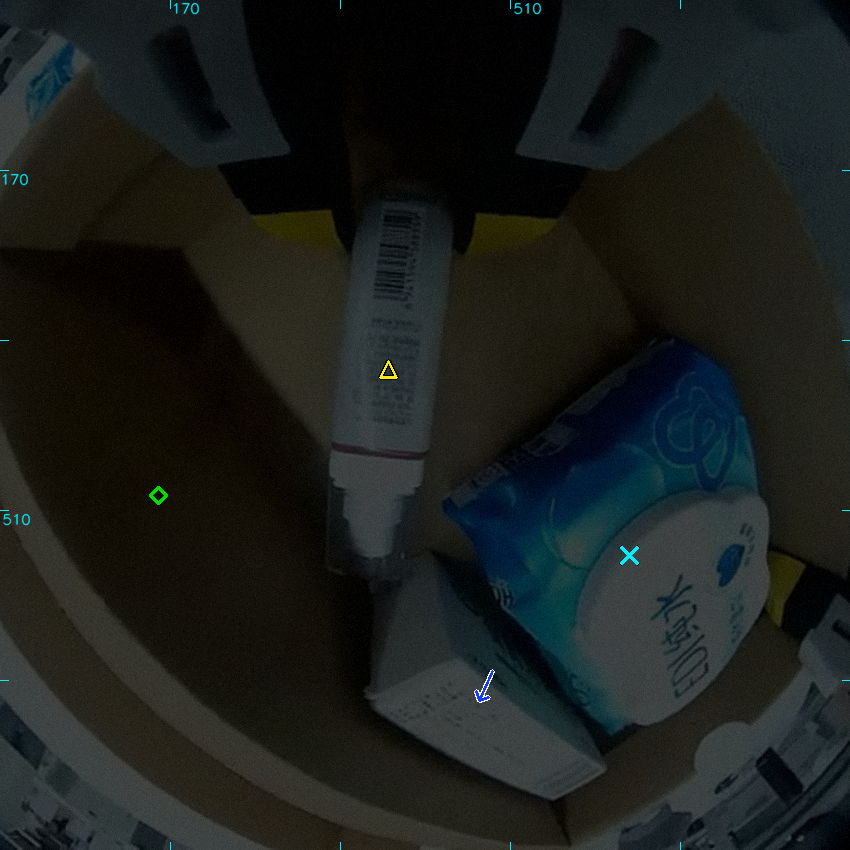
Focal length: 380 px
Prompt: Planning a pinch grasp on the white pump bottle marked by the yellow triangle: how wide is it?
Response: 2.7 centimeters.

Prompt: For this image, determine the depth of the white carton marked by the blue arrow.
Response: 7.0 centimeters.

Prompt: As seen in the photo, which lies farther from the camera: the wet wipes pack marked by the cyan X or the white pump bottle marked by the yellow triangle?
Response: The white pump bottle.

